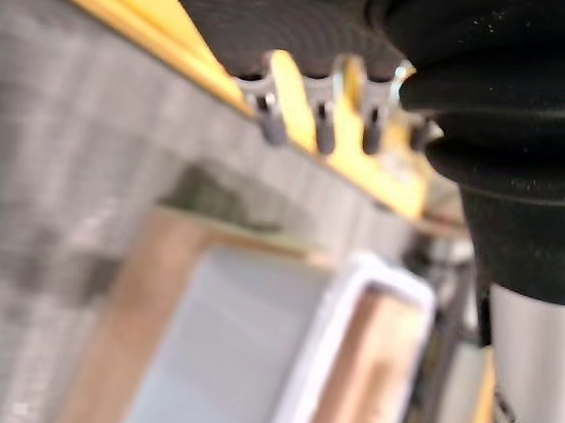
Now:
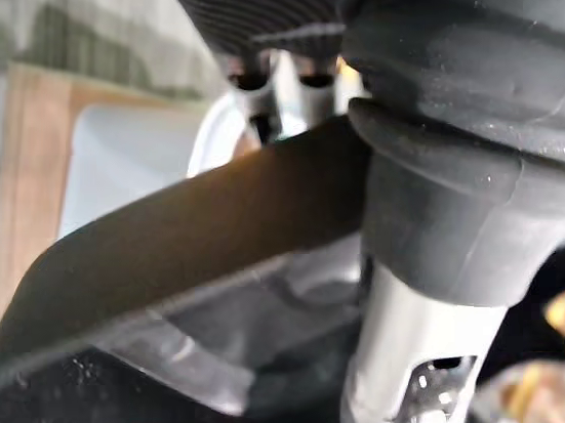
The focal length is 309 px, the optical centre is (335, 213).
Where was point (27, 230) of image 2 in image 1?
[137, 364]
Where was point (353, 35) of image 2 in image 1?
on the gripper
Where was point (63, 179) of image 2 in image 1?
[190, 318]
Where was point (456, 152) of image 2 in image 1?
moved
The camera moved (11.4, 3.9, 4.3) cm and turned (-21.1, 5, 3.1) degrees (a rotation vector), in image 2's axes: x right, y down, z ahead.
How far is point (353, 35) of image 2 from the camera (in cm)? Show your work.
Match in image 1: it moves with the camera, so can't triangulate
Depth ≈ 6.0 cm
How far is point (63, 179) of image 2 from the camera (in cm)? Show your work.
Match in image 1: (190, 318)
Lens distortion: small
Corrected for the turn = (190, 318) rotated by (21.1, -5, -3.1) degrees = (168, 210)
Shift in x = 168 - 63 = 105 px
Pixels from centre = 168 - 335 = -167 px
Depth = (focal length · move right - pixels from centre · move ahead) / shift = (309 · 11.4 - (-167) · 4.3) / 105 = (3522.6 - (-718.1)) / 105 = 4240.7 / 105 = 40.4 cm
